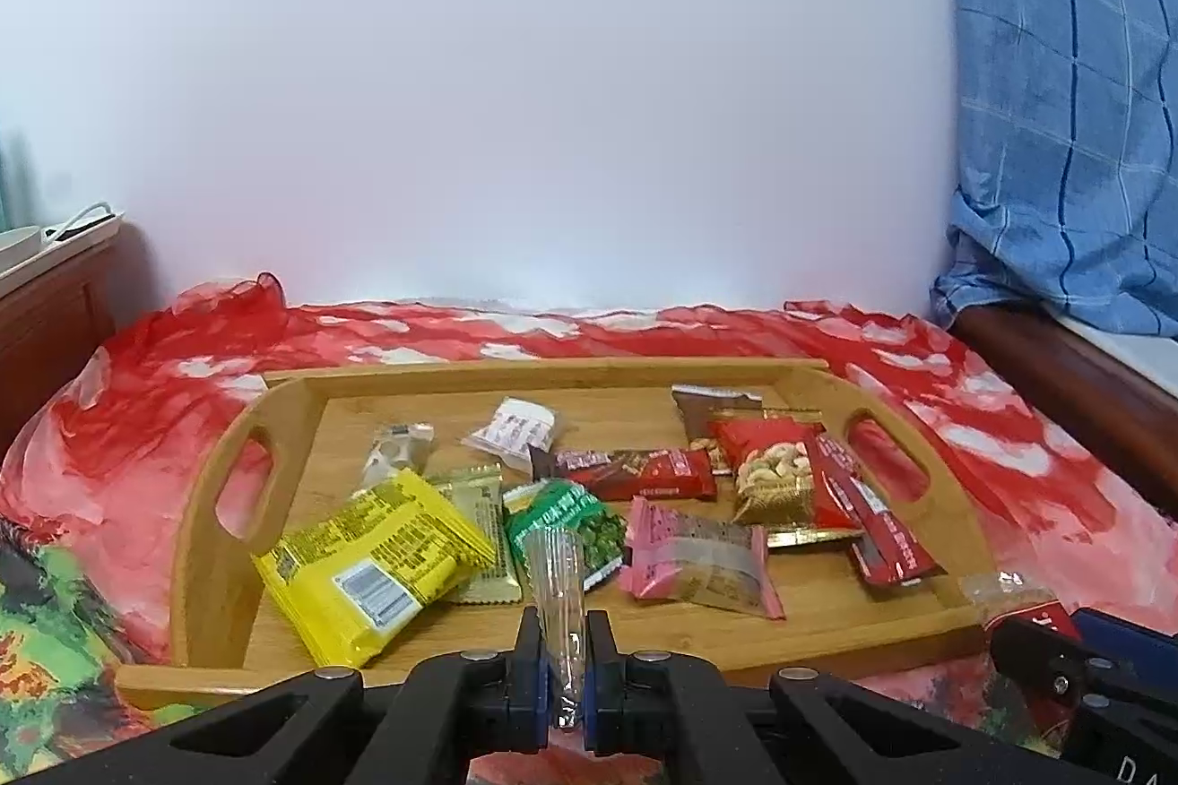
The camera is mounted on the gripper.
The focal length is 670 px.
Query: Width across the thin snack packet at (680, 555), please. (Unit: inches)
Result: Around 1.3 in, I'd say.
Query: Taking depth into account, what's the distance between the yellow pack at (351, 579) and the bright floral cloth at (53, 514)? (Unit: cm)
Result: Around 22.9 cm.
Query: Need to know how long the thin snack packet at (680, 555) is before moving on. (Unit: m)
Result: About 0.057 m.
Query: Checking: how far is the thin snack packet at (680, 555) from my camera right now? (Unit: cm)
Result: It's 25.4 cm away.
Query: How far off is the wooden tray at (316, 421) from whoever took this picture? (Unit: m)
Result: 0.376 m, roughly.
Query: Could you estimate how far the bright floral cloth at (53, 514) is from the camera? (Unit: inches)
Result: Close to 12.0 in.
